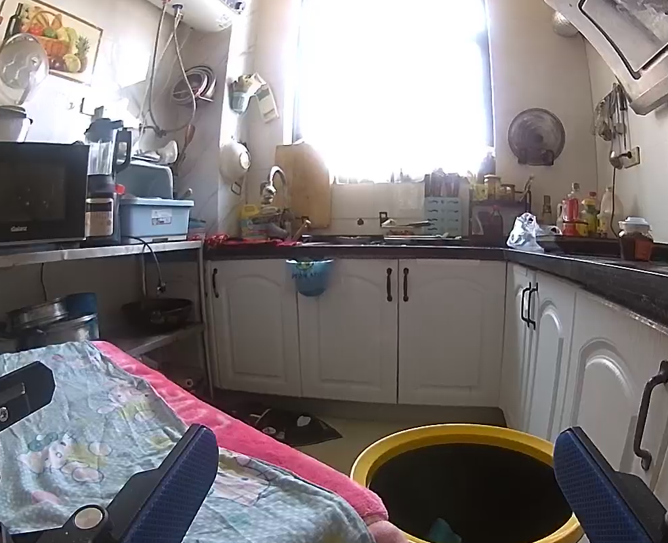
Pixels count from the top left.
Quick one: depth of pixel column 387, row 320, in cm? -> 159.6 cm.
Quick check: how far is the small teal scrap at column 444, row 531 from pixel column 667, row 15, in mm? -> 1381 mm.
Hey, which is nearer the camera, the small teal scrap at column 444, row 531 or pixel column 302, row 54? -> The small teal scrap at column 444, row 531.
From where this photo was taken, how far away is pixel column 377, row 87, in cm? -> 221.3 cm.
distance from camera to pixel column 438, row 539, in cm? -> 45.8 cm.
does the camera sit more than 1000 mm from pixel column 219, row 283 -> Yes.
